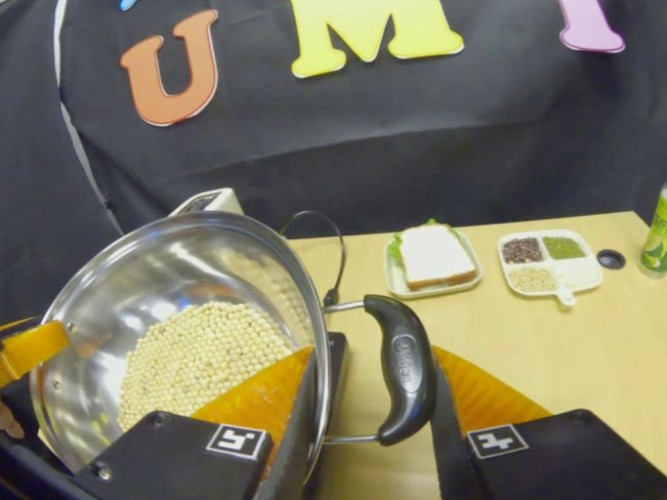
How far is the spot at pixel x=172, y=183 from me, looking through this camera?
I'd say 740 mm.

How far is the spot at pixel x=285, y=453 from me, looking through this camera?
I'd say 68 mm.

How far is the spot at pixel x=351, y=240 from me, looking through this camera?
I'd say 641 mm.

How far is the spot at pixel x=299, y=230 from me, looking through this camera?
I'd say 792 mm.

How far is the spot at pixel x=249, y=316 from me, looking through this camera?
I'd say 226 mm.

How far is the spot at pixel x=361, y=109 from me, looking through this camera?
I'd say 604 mm.

